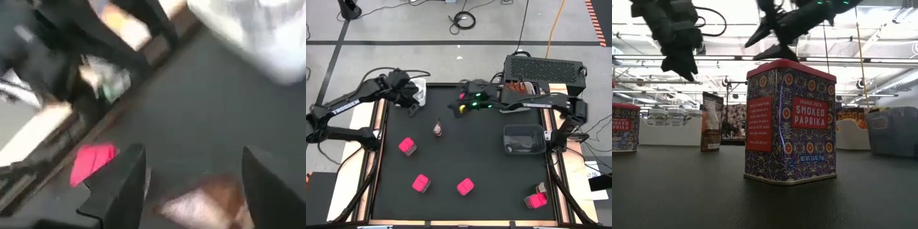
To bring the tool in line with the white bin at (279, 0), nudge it right.
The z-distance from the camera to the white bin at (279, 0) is 321 mm.
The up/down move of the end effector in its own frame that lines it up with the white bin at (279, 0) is 42 mm up.
